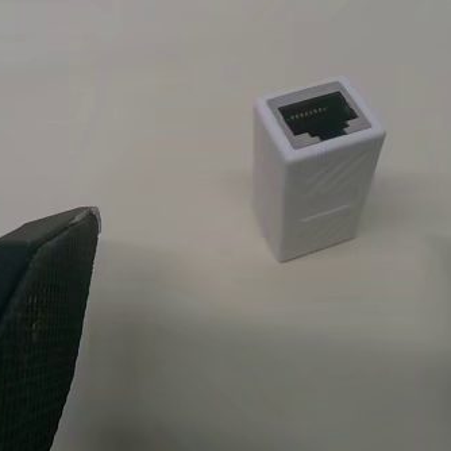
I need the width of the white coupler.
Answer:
about 27 mm
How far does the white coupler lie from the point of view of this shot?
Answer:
about 97 mm
